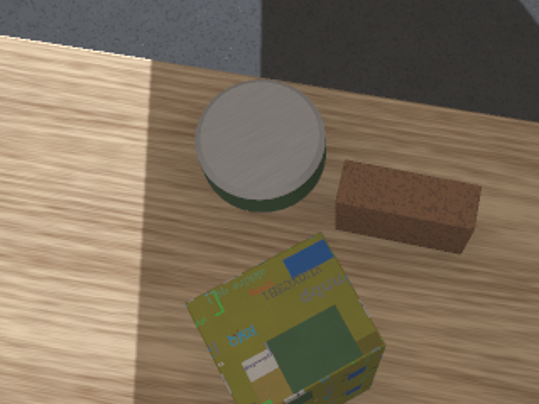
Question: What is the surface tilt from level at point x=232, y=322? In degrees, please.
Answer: About 0 deg.

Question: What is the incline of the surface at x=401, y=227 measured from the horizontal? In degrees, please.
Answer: About 90 deg.

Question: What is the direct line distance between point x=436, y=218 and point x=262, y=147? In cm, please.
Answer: About 12.3 cm.

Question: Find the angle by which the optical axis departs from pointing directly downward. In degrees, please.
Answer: About 20 deg.

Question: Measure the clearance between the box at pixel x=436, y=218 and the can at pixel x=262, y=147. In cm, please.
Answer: About 1.8 cm.

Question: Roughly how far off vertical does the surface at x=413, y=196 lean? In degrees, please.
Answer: About 90 deg.

